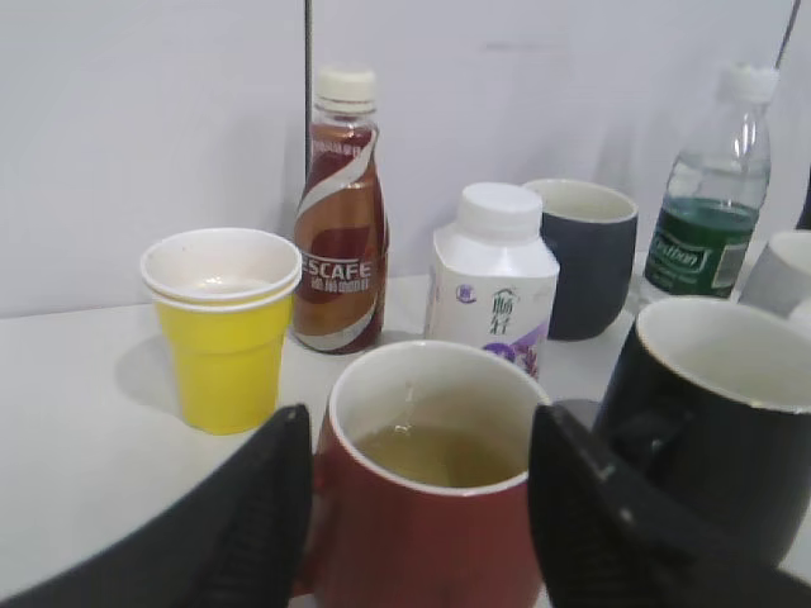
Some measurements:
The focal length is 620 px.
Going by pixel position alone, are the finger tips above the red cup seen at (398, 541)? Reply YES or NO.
YES

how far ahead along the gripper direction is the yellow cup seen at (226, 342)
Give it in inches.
5.8 inches

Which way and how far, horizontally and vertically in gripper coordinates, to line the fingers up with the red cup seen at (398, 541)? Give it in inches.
left: 0.2 inches and down: 2.4 inches

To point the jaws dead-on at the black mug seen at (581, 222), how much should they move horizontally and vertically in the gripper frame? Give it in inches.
right: 4.0 inches and down: 1.0 inches

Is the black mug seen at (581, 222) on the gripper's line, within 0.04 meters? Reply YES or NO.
NO

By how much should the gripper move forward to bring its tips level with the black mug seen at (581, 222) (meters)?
0.263 meters

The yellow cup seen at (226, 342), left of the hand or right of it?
left

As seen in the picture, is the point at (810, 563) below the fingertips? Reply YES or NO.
YES

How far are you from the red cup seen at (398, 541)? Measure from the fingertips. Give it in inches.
2.9 inches

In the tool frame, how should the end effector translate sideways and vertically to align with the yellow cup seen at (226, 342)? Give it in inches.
left: 3.2 inches and down: 1.8 inches

